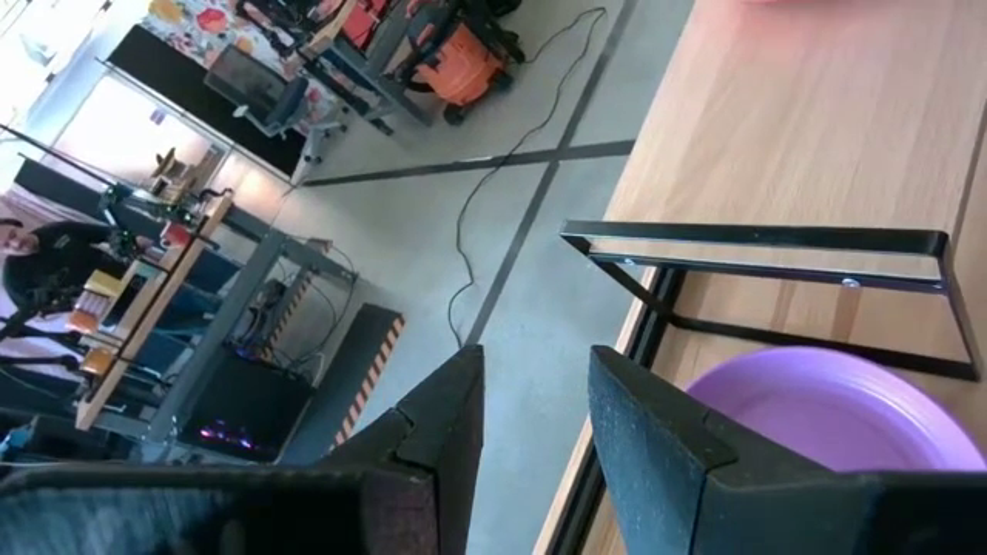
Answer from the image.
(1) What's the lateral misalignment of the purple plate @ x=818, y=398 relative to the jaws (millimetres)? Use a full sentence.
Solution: Lining my fingers up with the purple plate @ x=818, y=398 takes a sideways move of 214 mm to the right.
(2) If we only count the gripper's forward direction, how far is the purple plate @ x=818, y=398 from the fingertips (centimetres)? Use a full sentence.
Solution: Along where the gripper points, the separation between its tips and the purple plate @ x=818, y=398 is 20.2 cm.
